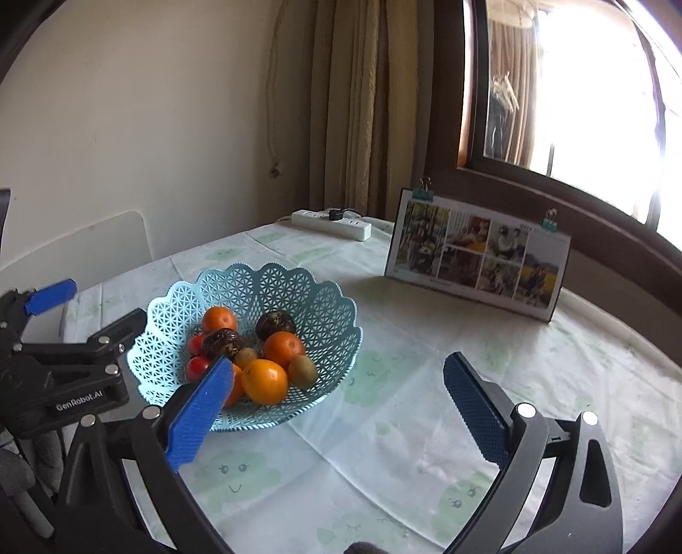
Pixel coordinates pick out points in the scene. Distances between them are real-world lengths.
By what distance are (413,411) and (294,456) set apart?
4.28 inches

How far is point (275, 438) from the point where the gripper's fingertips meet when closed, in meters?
0.11

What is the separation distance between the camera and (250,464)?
153 millimetres

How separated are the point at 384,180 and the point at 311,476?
806mm

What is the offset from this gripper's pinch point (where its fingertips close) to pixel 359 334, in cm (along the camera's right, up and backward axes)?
(1.6, -0.6, -8.0)

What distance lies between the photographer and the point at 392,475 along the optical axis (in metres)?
0.15

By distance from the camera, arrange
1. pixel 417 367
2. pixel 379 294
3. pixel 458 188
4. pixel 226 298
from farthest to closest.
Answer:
1. pixel 458 188
2. pixel 379 294
3. pixel 226 298
4. pixel 417 367

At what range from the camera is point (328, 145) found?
812 mm

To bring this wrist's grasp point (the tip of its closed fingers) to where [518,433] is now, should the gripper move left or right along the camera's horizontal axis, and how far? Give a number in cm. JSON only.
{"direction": "right", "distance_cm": 5.4}

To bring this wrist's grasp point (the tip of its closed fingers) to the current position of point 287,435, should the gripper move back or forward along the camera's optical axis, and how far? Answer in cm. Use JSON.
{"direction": "forward", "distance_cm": 5.0}

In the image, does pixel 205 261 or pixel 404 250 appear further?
pixel 205 261

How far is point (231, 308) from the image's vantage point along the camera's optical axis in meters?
0.29

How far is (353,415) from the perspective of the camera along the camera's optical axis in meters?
0.20

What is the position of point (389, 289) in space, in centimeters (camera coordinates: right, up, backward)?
(7.4, -1.1, -38.1)

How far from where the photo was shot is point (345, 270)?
42.1 cm

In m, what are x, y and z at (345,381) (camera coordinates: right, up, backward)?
(0.006, -0.094, -0.234)

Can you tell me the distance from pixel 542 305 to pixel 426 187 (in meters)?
0.26

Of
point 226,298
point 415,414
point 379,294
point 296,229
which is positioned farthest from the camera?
point 296,229

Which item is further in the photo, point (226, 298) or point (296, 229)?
point (296, 229)

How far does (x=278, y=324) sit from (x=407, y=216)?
0.830 feet

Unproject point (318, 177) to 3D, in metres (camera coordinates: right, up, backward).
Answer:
(-0.073, 0.366, -0.877)

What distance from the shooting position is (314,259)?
0.45 meters

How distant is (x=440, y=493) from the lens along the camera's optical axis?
5.33 inches

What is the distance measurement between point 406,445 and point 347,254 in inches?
13.91

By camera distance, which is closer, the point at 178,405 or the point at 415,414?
the point at 178,405

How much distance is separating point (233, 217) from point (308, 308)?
2.126 ft

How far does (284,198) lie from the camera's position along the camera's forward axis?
0.90m
